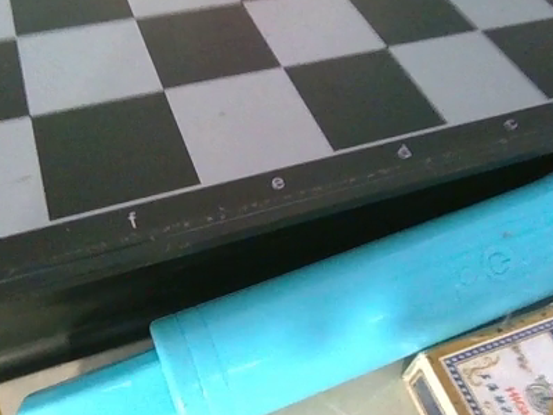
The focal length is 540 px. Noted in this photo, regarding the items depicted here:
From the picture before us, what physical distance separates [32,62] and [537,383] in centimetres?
17.6

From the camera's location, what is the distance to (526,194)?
0.16 metres

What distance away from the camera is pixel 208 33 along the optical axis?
0.19 m

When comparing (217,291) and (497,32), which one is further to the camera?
(497,32)

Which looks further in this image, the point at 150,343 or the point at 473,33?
the point at 473,33

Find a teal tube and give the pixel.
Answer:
(387, 306)

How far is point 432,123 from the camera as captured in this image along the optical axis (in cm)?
16.8

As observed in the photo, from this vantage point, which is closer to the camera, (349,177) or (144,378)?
(144,378)

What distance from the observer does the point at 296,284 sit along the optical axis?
0.464 feet

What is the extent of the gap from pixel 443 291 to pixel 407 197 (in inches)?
1.13

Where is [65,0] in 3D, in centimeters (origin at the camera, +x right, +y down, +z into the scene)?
(-7.6, -7.5, 19.4)

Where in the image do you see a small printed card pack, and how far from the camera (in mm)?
[508, 393], 140 mm

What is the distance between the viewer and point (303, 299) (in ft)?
0.45

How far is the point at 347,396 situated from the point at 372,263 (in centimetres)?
3.9

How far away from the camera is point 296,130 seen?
0.532 feet

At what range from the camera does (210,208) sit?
0.14 meters

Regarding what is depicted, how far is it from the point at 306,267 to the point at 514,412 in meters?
0.06

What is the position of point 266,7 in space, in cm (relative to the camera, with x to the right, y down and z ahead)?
(-0.4, -7.4, 20.1)

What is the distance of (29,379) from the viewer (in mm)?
148
